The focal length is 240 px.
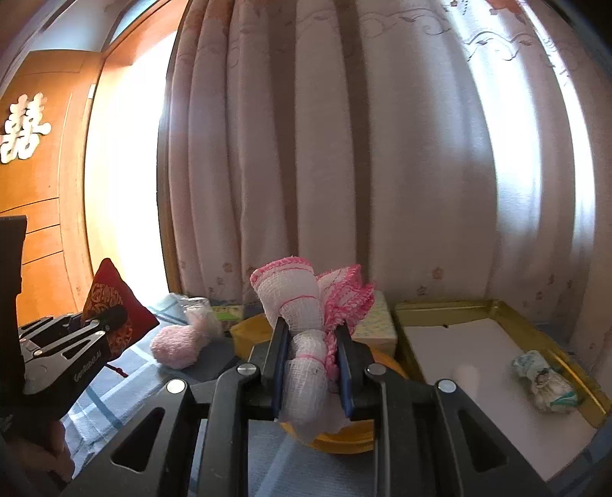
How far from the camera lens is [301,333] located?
0.101 metres

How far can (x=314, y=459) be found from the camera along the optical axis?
137 millimetres

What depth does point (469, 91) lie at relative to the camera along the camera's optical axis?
20.0 cm

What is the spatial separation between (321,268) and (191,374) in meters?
0.234

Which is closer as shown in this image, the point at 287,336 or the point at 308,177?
the point at 287,336

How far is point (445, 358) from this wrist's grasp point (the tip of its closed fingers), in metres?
0.211

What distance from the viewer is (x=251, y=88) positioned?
0.878 feet

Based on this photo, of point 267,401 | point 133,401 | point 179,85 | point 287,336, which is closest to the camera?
point 267,401

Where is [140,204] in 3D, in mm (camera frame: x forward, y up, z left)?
(806, 256, 733)

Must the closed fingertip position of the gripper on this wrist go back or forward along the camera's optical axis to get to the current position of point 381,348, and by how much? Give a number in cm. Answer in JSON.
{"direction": "forward", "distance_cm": 9.5}

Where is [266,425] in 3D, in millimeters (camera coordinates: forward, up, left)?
(171, -145, 38)

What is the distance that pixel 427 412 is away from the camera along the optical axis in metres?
0.060

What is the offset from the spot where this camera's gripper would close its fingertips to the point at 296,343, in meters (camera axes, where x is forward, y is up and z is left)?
(-0.034, 0.003, 0.006)

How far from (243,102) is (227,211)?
0.181 m

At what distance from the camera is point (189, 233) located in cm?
38.7

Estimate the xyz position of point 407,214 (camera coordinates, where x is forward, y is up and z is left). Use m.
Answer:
(0.296, 0.066, -0.133)

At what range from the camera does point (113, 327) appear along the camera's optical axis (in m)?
0.144

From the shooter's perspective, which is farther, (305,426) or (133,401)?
(133,401)

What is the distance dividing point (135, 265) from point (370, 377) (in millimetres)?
1263

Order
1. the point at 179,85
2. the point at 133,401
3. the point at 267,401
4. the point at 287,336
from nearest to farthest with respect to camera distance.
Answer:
the point at 267,401 < the point at 287,336 < the point at 133,401 < the point at 179,85

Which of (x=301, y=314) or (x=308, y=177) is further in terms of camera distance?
(x=308, y=177)

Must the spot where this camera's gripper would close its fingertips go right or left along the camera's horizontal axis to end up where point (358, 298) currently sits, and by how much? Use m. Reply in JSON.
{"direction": "right", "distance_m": 0.025}

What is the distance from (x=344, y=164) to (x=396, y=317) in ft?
0.672

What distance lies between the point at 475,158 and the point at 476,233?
0.345 feet

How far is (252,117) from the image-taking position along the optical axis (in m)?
0.282

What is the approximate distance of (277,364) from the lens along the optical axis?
80 mm

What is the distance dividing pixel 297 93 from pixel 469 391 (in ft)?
1.343
